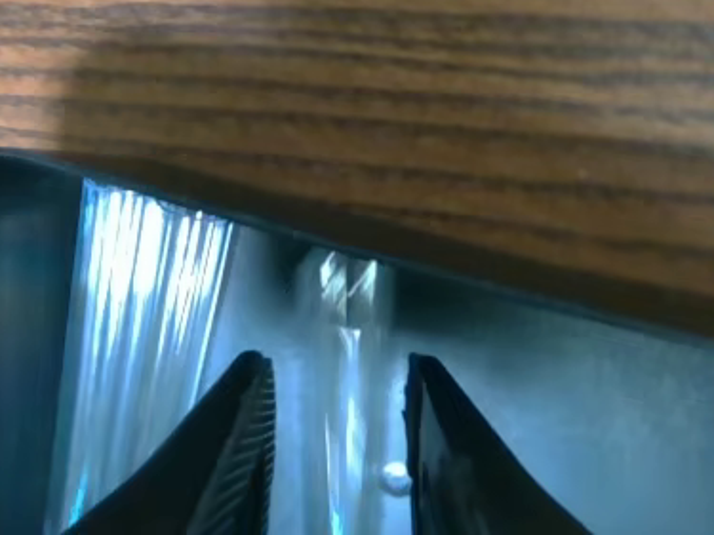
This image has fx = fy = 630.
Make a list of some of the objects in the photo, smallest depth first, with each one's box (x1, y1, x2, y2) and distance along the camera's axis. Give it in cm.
- clear plastic tube: [295, 249, 396, 535]; 14.0 cm
- clear plastic tube: [44, 181, 232, 533]; 14.2 cm

